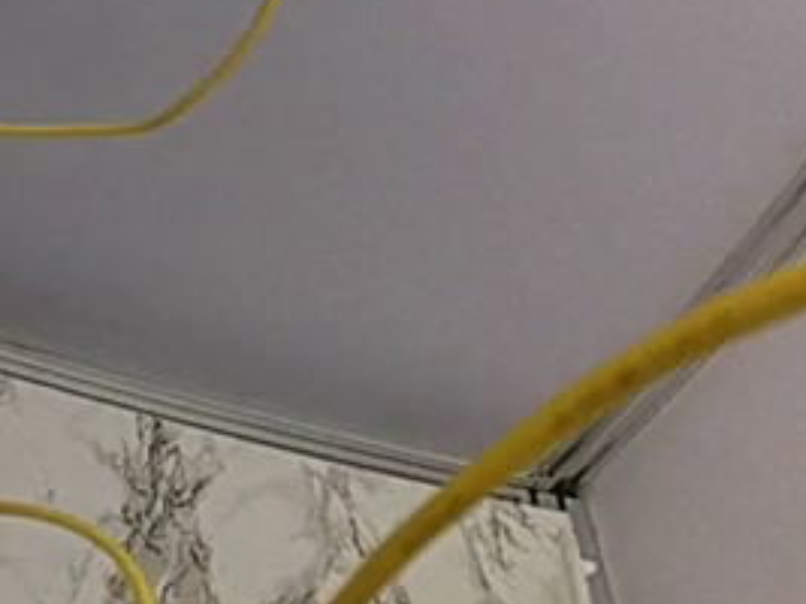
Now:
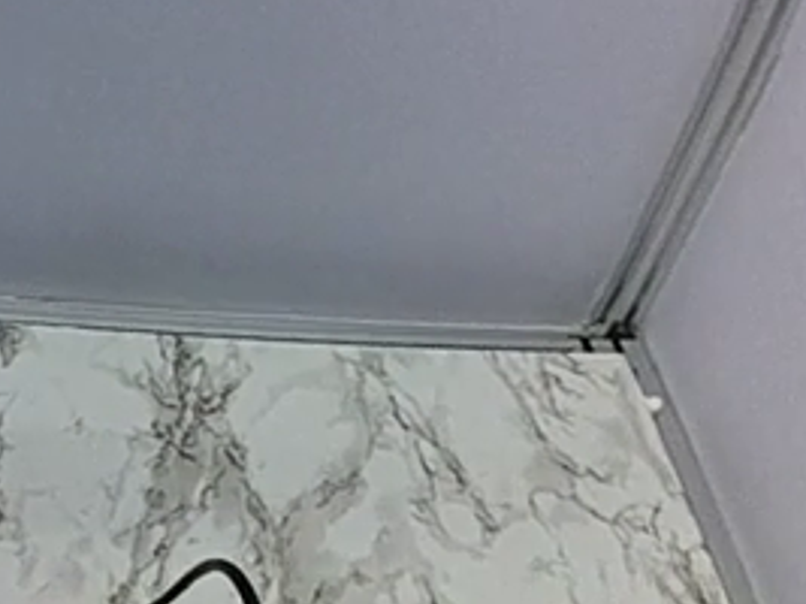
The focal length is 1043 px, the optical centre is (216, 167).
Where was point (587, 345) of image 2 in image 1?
[533, 497]
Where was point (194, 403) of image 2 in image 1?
[165, 493]
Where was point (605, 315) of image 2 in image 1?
[554, 469]
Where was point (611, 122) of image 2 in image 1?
[615, 297]
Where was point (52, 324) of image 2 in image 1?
[34, 381]
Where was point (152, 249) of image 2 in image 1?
[144, 322]
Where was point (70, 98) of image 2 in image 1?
[108, 162]
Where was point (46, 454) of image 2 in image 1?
[15, 521]
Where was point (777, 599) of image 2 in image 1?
out of view
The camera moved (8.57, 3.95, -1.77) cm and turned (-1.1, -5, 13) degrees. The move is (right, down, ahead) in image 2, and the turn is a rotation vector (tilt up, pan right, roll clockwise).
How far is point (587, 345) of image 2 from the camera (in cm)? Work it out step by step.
Match in image 1: (533, 497)
Lens distortion: too large to triangulate
Depth ≈ 80.2 cm
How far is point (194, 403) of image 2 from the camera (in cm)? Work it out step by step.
Match in image 1: (165, 493)
Lens distortion: too large to triangulate
Depth ≈ 67.0 cm
